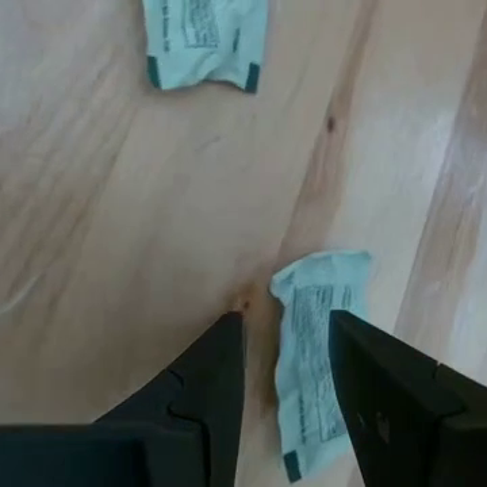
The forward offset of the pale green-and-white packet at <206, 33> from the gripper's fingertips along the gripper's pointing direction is 0.6 in.
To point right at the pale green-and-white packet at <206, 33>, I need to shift 0.7 in to the left and 2.7 in up.
